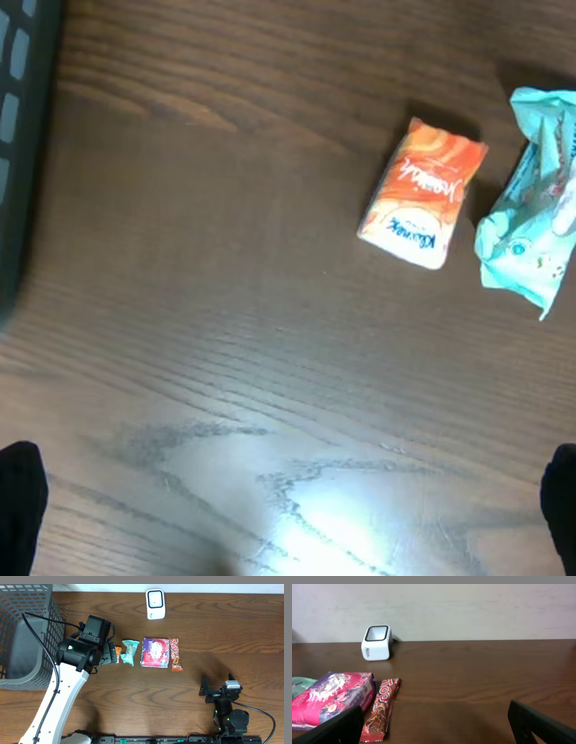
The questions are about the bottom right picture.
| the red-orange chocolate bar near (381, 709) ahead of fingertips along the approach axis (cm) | 13.9 |
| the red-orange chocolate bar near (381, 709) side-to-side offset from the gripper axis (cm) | left: 9.8 |
